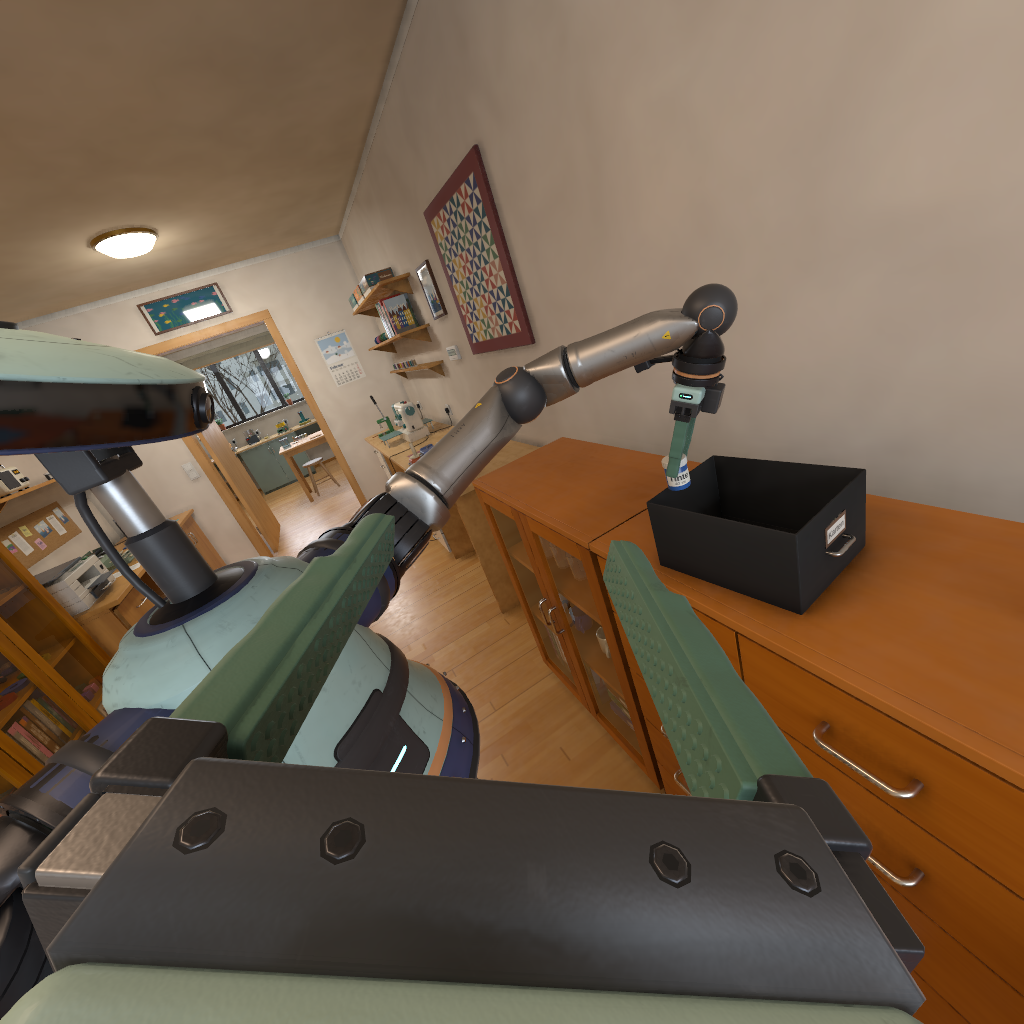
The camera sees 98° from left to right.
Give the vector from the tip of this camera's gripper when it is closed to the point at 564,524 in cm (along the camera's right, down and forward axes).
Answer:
(13.0, 1.6, 88.6)

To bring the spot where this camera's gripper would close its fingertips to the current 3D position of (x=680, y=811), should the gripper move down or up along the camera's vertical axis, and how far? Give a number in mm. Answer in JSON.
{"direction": "down", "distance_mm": 25}

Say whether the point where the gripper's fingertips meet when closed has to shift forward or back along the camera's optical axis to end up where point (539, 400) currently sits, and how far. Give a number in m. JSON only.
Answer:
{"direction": "forward", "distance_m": 0.499}

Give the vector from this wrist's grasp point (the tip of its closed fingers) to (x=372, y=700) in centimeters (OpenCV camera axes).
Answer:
(-13.3, 17.2, 26.3)

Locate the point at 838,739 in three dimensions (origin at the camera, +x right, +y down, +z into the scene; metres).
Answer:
(0.414, 0.289, 0.557)

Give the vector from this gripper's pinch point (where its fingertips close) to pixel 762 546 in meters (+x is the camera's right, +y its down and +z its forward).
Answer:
(0.345, 0.033, 0.430)

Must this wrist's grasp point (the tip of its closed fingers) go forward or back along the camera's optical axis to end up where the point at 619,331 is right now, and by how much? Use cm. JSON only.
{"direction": "forward", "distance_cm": 43.8}

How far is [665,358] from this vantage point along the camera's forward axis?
636 millimetres

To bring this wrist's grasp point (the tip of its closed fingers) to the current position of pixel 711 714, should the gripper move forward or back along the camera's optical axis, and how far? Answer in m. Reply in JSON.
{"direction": "back", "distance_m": 0.080}

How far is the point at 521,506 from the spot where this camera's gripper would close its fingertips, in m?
1.062

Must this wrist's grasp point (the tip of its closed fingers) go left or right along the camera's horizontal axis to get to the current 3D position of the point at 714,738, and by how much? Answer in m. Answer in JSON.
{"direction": "right", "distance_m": 0.042}

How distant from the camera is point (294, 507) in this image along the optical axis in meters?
6.079

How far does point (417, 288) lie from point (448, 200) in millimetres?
985

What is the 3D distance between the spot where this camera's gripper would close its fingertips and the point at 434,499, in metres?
0.437

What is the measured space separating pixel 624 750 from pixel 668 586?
97.3 cm

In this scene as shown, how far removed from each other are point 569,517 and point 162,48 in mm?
1978

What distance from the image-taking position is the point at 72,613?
2.262 metres

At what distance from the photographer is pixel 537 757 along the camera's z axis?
1598mm

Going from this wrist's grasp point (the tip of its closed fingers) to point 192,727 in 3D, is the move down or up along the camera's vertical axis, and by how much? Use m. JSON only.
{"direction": "down", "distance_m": 0.019}

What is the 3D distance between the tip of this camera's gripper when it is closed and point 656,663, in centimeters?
7.3
